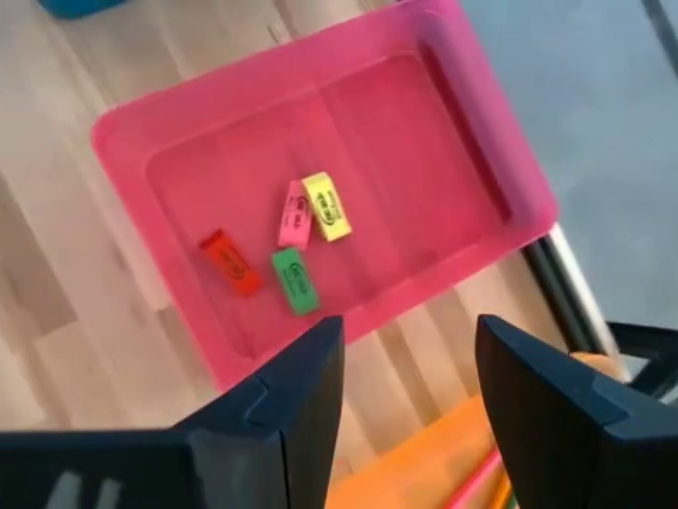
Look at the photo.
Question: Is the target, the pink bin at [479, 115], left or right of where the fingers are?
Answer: right

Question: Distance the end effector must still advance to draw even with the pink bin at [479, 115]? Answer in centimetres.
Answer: 26.9

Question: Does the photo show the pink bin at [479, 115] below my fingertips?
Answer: no

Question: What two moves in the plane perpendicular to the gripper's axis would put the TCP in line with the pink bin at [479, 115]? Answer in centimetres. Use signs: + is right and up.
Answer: (7.0, 3.4)

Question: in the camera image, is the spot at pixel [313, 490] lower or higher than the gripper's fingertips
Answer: lower

